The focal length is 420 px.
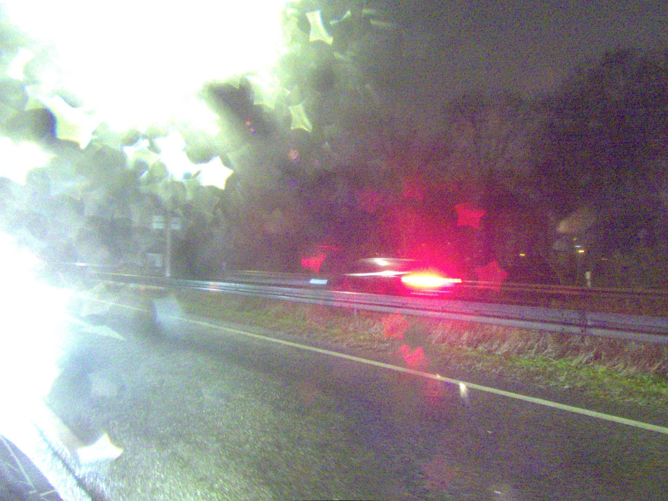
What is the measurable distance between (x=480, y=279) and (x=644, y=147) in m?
19.0

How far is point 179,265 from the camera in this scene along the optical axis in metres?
41.8

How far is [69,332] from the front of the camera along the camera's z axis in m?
8.12

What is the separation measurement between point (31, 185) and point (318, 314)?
123 ft

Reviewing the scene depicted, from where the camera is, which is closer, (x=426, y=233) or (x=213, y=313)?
(x=213, y=313)

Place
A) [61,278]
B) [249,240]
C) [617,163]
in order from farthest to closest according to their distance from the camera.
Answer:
[249,240]
[617,163]
[61,278]

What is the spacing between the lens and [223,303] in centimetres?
1109

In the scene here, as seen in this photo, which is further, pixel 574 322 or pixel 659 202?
pixel 659 202

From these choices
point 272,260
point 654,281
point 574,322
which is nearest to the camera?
point 574,322

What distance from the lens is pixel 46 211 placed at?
120ft

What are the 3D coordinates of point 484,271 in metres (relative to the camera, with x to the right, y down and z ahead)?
(3.46, 0.46, 9.45)

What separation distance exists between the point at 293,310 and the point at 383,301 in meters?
2.52

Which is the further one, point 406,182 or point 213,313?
point 406,182

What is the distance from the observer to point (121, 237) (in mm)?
55174

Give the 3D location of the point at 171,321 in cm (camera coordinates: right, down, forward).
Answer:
(-362, 154, 941)

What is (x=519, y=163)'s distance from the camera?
42776 millimetres

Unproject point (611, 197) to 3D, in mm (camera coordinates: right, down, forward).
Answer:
(15231, -2817, 22514)

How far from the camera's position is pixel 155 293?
14289 mm

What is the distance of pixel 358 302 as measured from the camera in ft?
25.7

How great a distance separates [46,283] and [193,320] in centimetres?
1759

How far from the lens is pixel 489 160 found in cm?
4146

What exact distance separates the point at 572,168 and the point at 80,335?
97.6ft

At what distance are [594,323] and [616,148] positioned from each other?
2709cm
